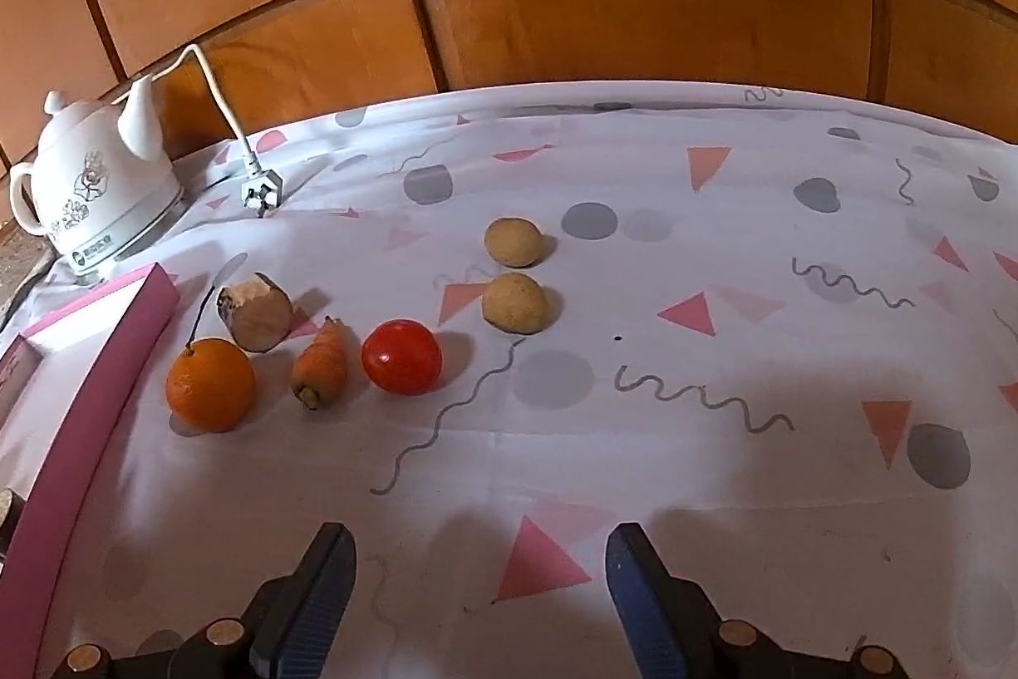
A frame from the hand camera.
(1) Is the width of the red tomato near (400, 356) smaller than 2 in?
Solution: Yes.
(2) Using the orange near (210, 378) as the anchor, say whether the red tomato near (400, 356) is right or left of it in the image.
Solution: Right.
(3) In the camera's frame, what displacement brings the orange near (210, 378) to where the carrot near (322, 366) is? Give left/right, up/down and forward/back.
Solution: 1.8 in right, 0.2 in up, 0.3 in forward.
